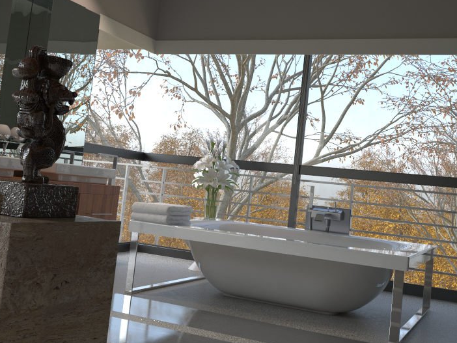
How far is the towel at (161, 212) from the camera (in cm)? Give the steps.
Opposite edges: (131, 209), (190, 216)
True size ≈ 42.4 cm
Size in the image = √((190 - 131)² + (216 - 209)²) = 59 px
Focal length ≈ 580 px
Distance = focal length · true size / size in the image = 580 · 42.4 / 59 = 416.8 cm
